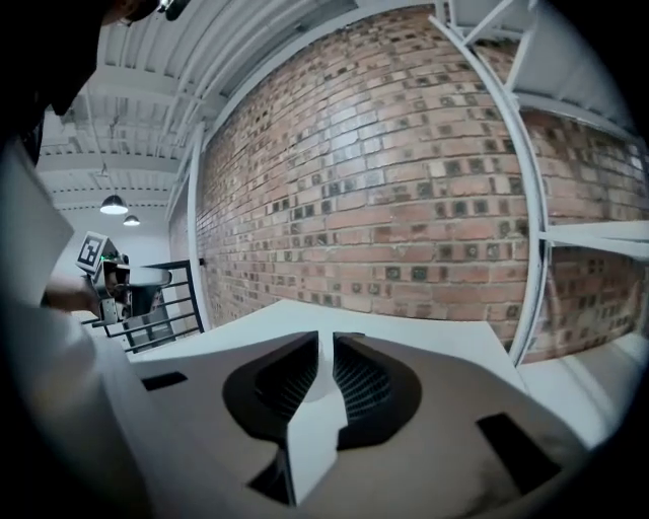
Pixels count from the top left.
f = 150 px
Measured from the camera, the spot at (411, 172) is 39.8 cm away.
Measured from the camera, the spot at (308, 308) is 62.9 cm away.
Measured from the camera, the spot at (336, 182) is 54.5 cm away.
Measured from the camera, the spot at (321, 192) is 58.5 cm away.
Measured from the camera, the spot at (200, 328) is 139.5 cm away.
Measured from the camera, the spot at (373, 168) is 46.1 cm away.
